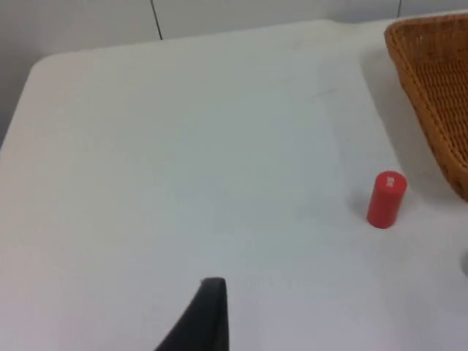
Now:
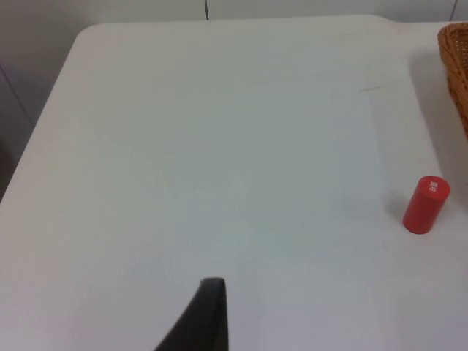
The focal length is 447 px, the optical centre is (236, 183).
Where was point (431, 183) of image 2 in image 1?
[388, 178]
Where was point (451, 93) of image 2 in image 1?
[402, 87]
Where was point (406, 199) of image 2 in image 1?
[369, 196]
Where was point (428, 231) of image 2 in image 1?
[392, 225]
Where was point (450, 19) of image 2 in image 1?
[397, 16]
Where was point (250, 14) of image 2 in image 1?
[202, 30]
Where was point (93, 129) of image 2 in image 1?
[53, 160]
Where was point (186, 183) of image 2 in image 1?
[152, 204]
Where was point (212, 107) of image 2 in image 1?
[172, 125]
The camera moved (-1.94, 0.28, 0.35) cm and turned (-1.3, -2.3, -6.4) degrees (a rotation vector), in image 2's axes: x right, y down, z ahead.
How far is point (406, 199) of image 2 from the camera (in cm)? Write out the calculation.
Same point in image 1: (369, 196)
Lens distortion: small
Without the rotation = (369, 196) rotated by (1.3, 2.3, 6.4) degrees = (387, 202)
Parallax in x = 387 - 406 = -19 px
Pixels from centre = 387 - 236 = 151 px
Depth = (focal length * move right - pixels from centre * move ahead) / parallax = (447 * (-1.94) - 151 * 0.35) / (-19) = (-867.18 - 52.85) / (-19) = -920.03 / (-19) = 48.4 cm
